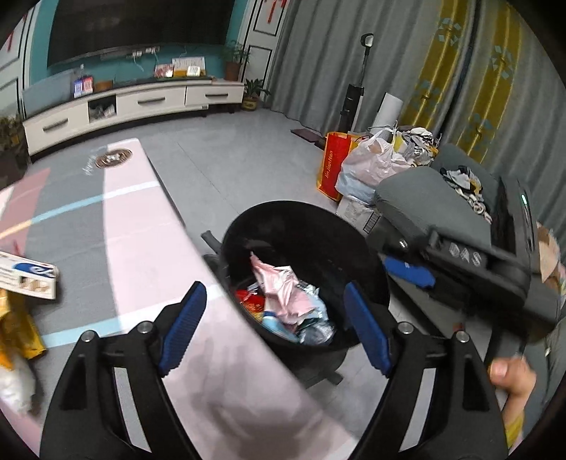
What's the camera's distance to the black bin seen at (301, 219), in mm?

~342mm

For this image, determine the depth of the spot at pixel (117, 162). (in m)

~0.324m

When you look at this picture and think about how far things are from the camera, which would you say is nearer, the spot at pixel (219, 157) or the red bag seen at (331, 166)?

The red bag seen at (331, 166)

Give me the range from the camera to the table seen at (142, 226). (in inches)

~9.4in

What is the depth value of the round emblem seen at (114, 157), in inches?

~13.1in

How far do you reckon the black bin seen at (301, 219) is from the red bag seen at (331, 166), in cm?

~84.7cm

